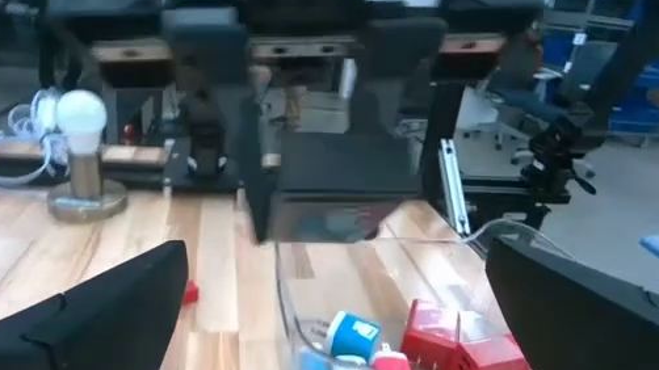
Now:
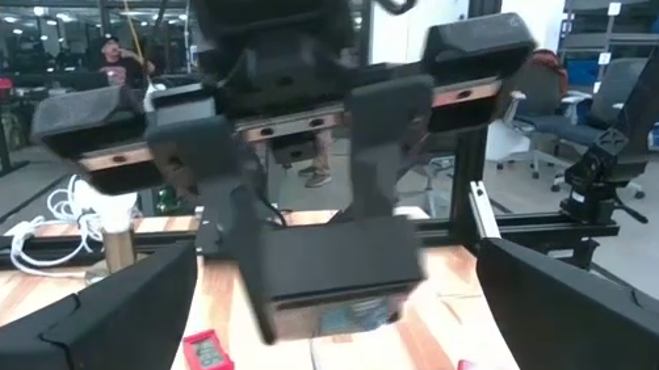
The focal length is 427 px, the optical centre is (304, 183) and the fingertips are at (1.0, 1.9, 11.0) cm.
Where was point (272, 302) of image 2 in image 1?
[281, 194]
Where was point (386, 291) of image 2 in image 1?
[377, 200]
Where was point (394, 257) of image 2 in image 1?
[391, 171]
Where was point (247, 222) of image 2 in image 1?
[252, 131]
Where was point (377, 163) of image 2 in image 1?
[381, 97]
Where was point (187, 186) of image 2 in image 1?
[196, 91]
